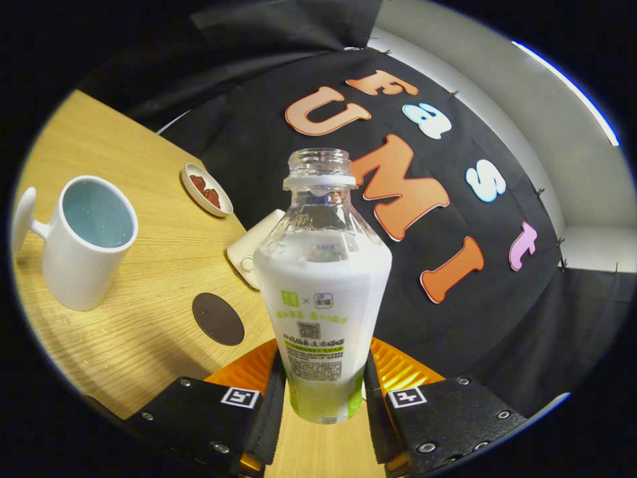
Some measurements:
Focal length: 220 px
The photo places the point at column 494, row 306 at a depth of six hundred sixty millimetres.
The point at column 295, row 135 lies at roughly seven hundred thirty-five millimetres from the camera.
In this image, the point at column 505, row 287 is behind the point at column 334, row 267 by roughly five hundred ninety-eight millimetres.
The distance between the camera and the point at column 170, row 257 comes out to two hundred seventy-two millimetres.
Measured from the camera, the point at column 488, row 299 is six hundred sixty-three millimetres away.
